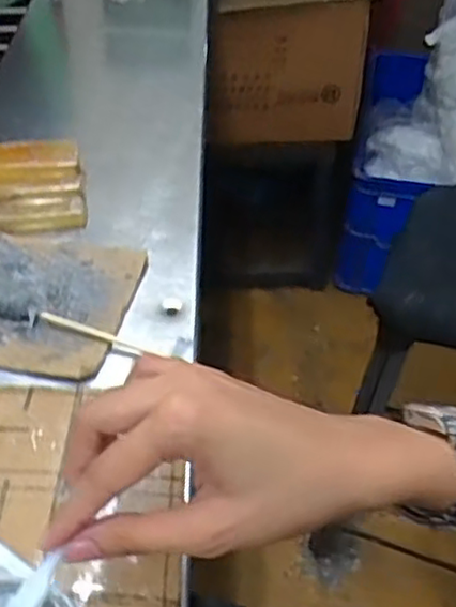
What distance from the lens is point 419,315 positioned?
85.7 centimetres

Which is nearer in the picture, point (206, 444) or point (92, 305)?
point (206, 444)

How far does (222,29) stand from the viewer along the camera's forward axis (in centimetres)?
128.5

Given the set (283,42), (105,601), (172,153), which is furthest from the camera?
(283,42)

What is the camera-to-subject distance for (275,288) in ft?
5.898

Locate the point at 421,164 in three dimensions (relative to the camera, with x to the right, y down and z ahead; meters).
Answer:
(0.420, -0.304, 1.654)

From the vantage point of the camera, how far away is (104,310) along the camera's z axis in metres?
0.520

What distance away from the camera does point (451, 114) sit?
1751 mm

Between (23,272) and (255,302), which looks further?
(255,302)

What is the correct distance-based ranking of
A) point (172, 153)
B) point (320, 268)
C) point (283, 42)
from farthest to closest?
point (320, 268) > point (283, 42) > point (172, 153)

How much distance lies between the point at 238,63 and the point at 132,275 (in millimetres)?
900

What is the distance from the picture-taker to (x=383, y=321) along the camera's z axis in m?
0.889

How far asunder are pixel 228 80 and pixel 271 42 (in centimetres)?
10.7

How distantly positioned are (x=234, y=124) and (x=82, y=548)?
4.054ft

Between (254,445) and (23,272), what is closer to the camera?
(254,445)

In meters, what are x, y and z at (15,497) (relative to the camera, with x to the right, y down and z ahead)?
(-0.119, 0.109, 0.398)

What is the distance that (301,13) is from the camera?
4.204 ft

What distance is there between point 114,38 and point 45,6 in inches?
4.04

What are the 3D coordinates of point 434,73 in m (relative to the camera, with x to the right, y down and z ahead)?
(0.490, -0.551, 1.818)

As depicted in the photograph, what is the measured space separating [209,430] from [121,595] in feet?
0.411

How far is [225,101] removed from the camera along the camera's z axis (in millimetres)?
1413

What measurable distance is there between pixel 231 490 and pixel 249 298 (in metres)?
1.413

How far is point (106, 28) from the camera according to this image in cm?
102.5
